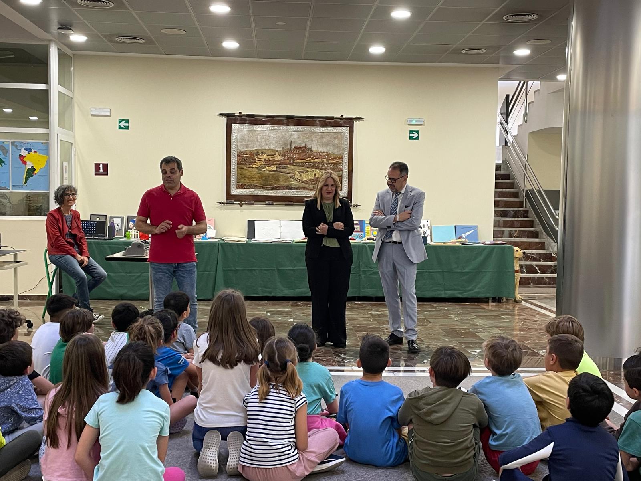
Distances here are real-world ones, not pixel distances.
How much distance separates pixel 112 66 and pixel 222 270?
128 inches

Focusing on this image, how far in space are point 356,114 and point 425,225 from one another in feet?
6.06

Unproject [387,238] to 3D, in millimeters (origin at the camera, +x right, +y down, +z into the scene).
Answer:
(599, -20, 5492)

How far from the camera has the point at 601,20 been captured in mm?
4887

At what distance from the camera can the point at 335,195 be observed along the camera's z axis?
5324 mm

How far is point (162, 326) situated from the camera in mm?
3273

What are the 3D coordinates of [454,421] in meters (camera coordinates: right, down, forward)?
(0.58, 0.79, 2.65)

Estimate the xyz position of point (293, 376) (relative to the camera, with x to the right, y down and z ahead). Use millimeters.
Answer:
(-120, 592, 2668)

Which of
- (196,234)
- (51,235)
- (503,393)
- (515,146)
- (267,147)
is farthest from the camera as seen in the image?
(515,146)

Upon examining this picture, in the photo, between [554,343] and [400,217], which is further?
[400,217]

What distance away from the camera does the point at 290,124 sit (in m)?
8.60

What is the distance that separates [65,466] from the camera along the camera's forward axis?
8.12 ft

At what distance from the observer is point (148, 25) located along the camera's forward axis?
22.6ft

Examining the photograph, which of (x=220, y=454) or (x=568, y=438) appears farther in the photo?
(x=220, y=454)

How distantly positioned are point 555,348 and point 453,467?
81 centimetres

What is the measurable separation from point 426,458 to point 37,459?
1885 millimetres

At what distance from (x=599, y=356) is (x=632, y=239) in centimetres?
100

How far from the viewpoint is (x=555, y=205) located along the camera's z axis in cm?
1275

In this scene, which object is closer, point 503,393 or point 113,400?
point 113,400

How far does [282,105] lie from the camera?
339 inches

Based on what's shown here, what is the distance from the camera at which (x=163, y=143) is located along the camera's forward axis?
8500 millimetres

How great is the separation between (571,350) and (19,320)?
288 centimetres

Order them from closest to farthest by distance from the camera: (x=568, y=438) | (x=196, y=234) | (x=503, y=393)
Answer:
1. (x=568, y=438)
2. (x=503, y=393)
3. (x=196, y=234)
